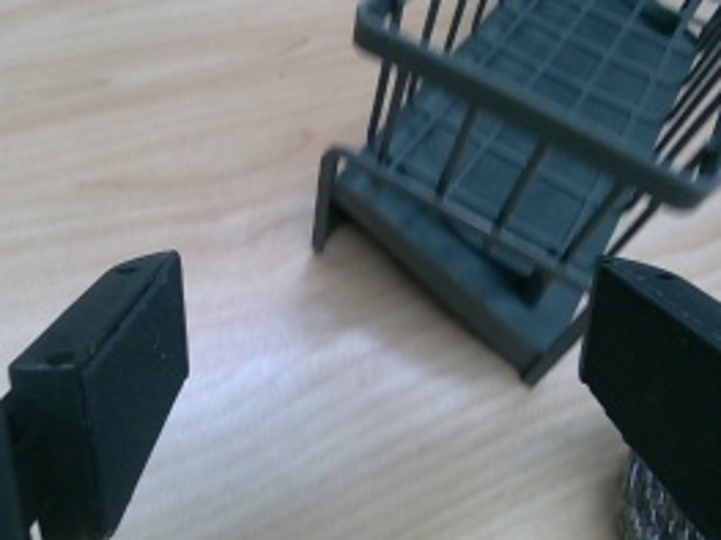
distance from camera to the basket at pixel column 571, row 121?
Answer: approx. 131 millimeters
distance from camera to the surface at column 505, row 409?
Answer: approx. 204 millimeters
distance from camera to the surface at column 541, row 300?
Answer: approx. 207 millimeters
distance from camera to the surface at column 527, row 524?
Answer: approx. 186 millimeters
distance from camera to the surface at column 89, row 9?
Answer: approx. 282 millimeters
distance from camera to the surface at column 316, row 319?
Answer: approx. 211 millimeters
